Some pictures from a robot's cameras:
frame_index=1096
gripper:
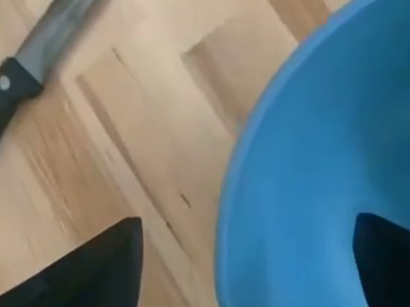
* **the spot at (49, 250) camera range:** 206 mm.
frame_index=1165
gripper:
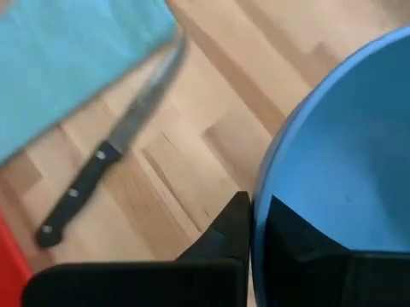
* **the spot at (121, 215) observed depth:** 234 mm.
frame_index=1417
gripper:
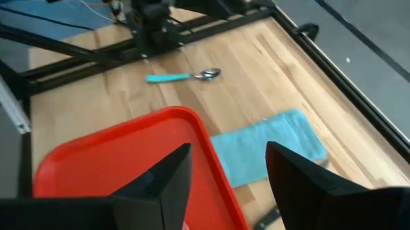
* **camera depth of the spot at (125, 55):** 582 mm.
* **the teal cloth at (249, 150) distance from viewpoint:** 448 mm.
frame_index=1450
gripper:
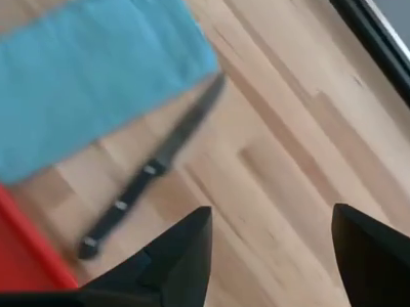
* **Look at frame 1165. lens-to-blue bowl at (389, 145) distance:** 123 mm.
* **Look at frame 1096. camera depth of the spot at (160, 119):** 190 mm.
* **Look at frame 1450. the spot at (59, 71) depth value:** 312 mm.
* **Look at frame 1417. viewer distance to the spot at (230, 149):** 449 mm.
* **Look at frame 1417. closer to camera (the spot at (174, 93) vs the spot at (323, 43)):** The spot at (174, 93).
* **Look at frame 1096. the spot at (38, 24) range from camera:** 200 mm.
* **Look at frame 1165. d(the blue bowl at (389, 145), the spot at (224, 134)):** 116 mm.
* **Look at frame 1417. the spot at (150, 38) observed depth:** 567 mm.
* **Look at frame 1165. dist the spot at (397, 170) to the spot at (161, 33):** 190 mm.
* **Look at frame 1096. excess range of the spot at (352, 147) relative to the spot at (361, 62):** 33 mm.
